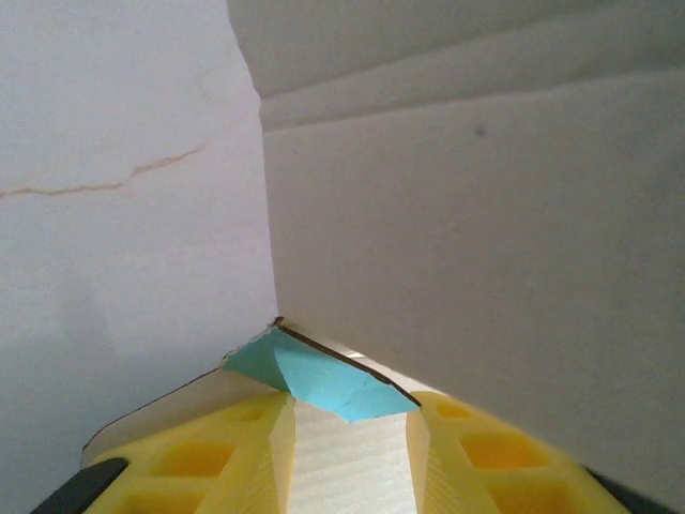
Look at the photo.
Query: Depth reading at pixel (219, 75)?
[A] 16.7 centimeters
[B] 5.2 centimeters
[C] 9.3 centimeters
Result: A
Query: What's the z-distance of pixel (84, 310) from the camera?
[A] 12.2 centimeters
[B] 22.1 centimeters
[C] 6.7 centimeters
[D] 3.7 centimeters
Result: A
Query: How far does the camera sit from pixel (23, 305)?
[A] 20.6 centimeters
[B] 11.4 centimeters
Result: B
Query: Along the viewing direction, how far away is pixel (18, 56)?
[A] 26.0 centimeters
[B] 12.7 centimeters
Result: B
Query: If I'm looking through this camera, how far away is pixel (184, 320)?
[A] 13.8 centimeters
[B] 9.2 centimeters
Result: A
